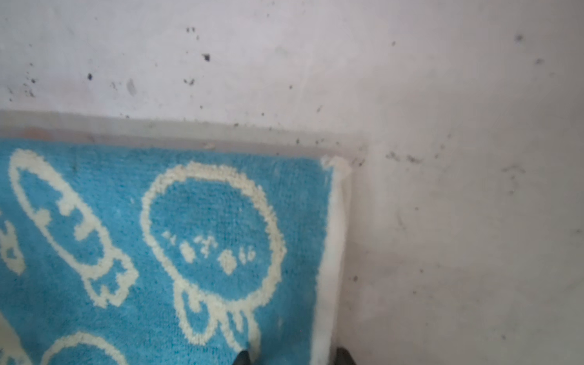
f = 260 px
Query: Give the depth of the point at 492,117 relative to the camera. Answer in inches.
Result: about 3.1 in
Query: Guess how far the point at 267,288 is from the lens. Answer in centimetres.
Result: about 8.9 cm
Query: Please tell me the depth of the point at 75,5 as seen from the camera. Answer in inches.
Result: about 4.3 in
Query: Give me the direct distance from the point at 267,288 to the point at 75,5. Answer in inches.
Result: about 4.9 in
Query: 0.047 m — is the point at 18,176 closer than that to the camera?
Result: nope
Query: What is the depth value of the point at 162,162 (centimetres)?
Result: about 9.2 cm
